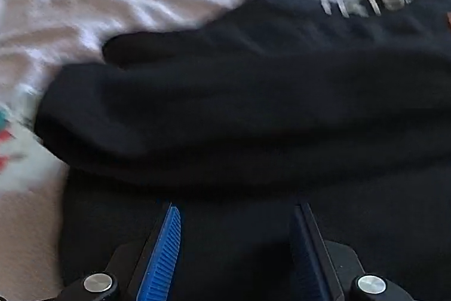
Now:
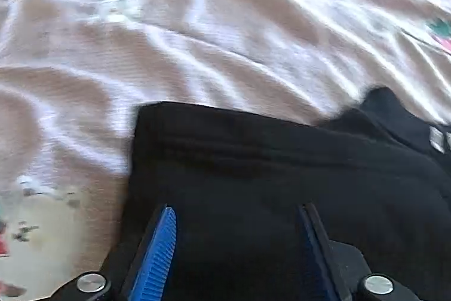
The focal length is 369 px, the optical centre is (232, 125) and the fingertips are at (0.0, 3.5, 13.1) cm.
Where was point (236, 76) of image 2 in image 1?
[172, 1]
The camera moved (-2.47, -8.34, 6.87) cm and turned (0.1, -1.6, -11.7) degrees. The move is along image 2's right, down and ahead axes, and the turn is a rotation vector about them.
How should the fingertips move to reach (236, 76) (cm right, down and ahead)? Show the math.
Same point in image 1: (172, 1)
Lens distortion: too large to triangulate
Depth ≈ 23.8 cm
Right of the camera = (x − centre x) × depth / focal length = (236 − 232) × 23.8 / 369 = 0.3 cm
Down from the camera = (y − centre y) × depth / focal length = (76 − 125) × 23.8 / 369 = -3.2 cm
From the fingertips = (right, down, depth) − fingertips = (0.3, -3.2, 23.8) − (0.0, 3.5, 13.1) = (0.3, -6.7, 10.7) cm
Between the fingers? no
